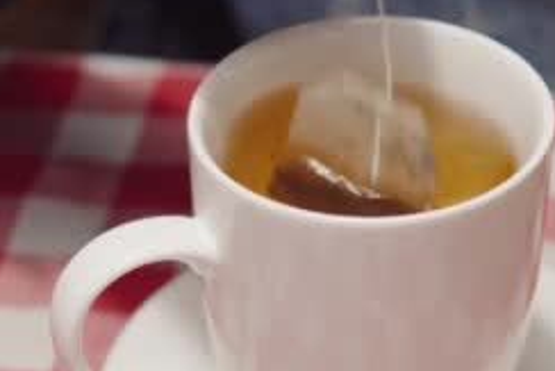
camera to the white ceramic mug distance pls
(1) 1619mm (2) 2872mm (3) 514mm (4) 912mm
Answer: 3
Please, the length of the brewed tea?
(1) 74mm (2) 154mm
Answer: 1
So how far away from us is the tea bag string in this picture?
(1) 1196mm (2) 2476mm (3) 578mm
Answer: 3
